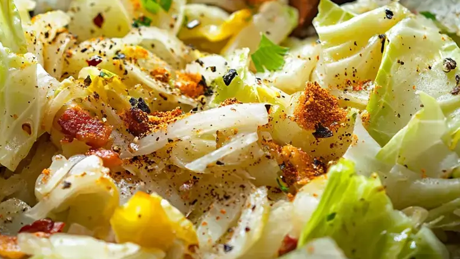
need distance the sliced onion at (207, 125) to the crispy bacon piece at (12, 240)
About 87 millimeters.
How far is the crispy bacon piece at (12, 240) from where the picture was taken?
About 437 millimeters.
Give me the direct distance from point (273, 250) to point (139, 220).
About 51 millimeters.
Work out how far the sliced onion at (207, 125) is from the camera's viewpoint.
About 462 millimeters.
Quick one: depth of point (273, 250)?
About 432 millimeters.
